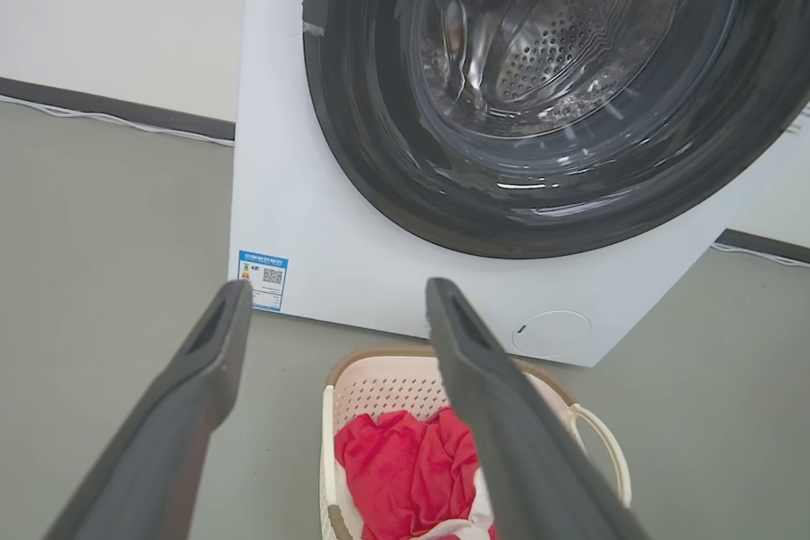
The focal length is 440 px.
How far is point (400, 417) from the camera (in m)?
0.585
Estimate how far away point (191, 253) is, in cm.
82.3
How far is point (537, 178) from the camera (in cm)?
51.7
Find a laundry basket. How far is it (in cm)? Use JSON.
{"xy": [384, 380], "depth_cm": 57.6}
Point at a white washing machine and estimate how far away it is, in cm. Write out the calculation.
Pixel: (535, 85)
Edges: (237, 142), (797, 142)
Apparent span = 797 − 237 = 560 px
Physical span ≈ 62.6 cm
Distance from the camera = focal length × physical span / apparent span = 440 × 62.6 / 560 = 49.2 cm
